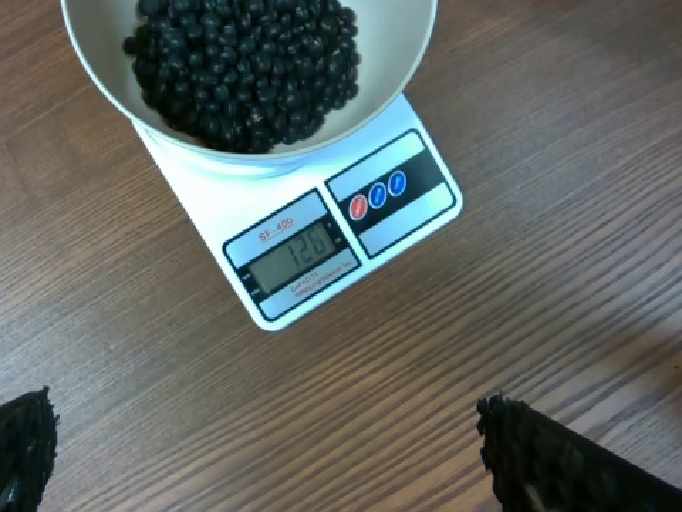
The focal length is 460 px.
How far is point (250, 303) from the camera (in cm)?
27.7
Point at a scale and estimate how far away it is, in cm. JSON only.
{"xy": [343, 233], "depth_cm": 28.2}
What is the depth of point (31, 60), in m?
0.298
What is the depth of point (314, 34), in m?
0.253
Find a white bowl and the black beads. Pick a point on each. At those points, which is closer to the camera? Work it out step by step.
White bowl: at (101, 71), depth ≈ 20.7 cm
Black beads: at (247, 64), depth ≈ 24.5 cm
Depths: 20.7 < 24.5
Answer: white bowl
